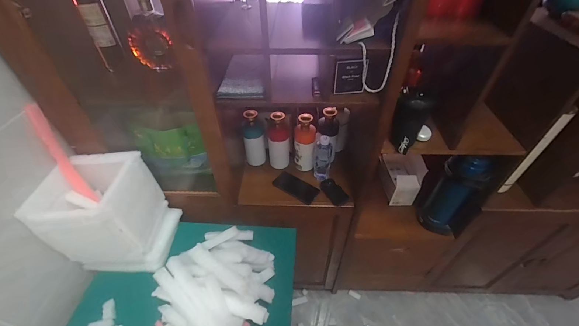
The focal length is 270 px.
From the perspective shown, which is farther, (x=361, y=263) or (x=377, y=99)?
(x=361, y=263)

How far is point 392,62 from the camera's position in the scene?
572 millimetres

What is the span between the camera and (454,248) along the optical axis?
1.135m

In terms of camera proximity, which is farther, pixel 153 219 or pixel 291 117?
pixel 291 117

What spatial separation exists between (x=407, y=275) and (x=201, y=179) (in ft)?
3.577

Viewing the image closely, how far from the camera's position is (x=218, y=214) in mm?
1001

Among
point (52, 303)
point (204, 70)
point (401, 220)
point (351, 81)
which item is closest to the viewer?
point (204, 70)

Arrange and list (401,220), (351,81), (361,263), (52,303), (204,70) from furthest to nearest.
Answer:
(361,263), (401,220), (52,303), (351,81), (204,70)

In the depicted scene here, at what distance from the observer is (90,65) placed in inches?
29.71

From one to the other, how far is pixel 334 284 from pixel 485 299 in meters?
0.786

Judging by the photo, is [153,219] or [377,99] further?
[153,219]

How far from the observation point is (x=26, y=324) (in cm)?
68.3

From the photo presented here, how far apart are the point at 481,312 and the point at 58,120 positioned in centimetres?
192.6

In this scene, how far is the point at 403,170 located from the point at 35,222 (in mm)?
1280

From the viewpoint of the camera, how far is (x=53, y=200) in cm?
69.2

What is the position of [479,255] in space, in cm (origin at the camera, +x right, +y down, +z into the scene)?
(98.3, 47.8, 139.8)

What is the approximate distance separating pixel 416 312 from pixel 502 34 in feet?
4.500

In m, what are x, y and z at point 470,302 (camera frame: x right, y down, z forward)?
(0.941, 0.726, 1.404)

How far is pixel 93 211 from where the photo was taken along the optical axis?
63.9 centimetres

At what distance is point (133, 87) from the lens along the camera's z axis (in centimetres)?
83.0

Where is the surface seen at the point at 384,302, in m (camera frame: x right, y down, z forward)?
(0.508, 0.743, 1.437)

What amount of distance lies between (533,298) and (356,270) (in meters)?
0.923

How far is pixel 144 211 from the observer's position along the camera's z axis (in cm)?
76.1
